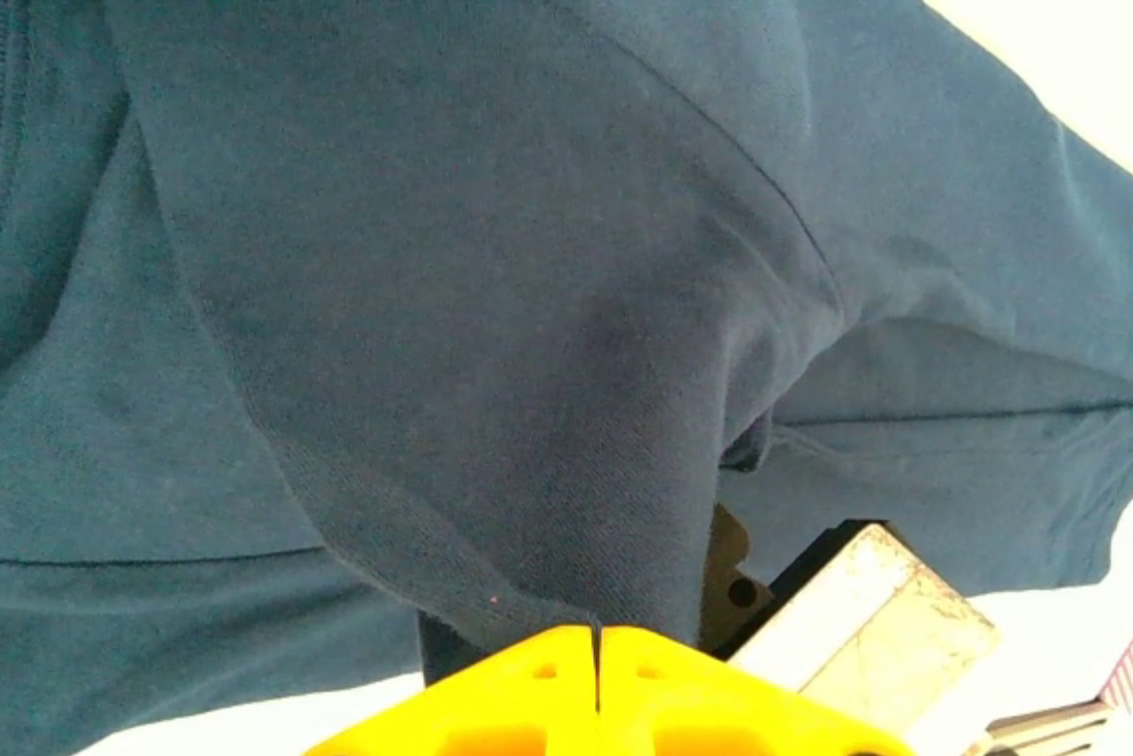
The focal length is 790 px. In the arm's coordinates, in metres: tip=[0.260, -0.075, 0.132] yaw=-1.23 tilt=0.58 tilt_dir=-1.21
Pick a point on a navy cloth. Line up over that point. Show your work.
Navy cloth: pixel (464, 193)
Spot straight below the gripper: (372, 413)
Offset right in the image ≈ 0.034 m
Offset up in the image ≈ 0.035 m
Image right, in the arm's axes = (cos(yaw), sin(yaw)) = (cos(-1.23), sin(-1.23)) = (0.334, -0.942)
Image up, in the arm's axes = (-sin(yaw), cos(yaw)) = (0.942, 0.334)
Move = offset right × image right + offset up × image up = 0.034 × (0.334, -0.942) + 0.035 × (0.942, 0.334) = (0.044, -0.020) m
Goal = tip + move = (0.260, -0.075) + (0.044, -0.020) = (0.304, -0.095) m
Length of the move = √(0.044² + (-0.020)²) = 0.048 m
Lined up before moving (within 0.02 m)? 0.048 ≥ 0.02, so no
